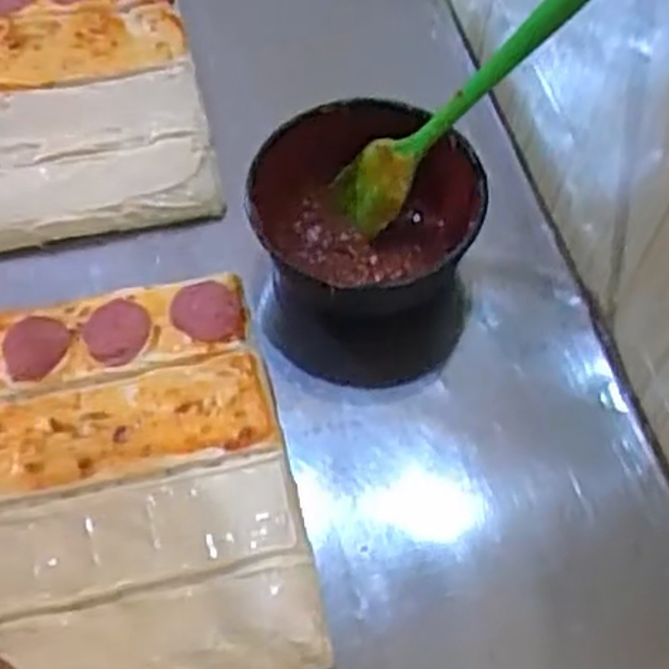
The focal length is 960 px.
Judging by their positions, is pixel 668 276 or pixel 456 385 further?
pixel 456 385

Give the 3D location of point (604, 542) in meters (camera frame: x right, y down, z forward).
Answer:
(0.155, 0.120, 0.553)

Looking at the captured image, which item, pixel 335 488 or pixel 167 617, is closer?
pixel 167 617

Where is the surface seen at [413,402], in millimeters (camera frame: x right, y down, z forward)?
(49, 42, 593)

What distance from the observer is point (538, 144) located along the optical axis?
68.9cm

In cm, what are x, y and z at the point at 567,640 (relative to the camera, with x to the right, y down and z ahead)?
(12.6, 16.5, 51.8)

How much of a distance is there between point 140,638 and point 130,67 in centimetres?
41.5

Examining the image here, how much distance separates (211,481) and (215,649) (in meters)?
0.094

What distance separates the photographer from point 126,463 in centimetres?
54.1

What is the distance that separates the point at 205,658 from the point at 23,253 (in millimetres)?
302

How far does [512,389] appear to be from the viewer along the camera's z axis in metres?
0.600

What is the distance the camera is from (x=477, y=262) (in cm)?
62.1

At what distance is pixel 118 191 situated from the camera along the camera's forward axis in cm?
64.2

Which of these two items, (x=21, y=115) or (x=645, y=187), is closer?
(x=645, y=187)

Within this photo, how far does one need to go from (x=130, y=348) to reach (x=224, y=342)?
0.186 feet

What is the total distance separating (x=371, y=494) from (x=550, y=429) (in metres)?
0.119

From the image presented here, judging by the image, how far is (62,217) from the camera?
63.4cm

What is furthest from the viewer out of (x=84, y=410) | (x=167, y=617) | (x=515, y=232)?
(x=515, y=232)

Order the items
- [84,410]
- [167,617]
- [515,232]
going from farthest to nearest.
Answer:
[515,232]
[84,410]
[167,617]

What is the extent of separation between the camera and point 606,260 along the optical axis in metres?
0.624

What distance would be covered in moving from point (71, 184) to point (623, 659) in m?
0.450

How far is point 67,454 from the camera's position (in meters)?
0.544

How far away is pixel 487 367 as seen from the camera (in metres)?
0.605
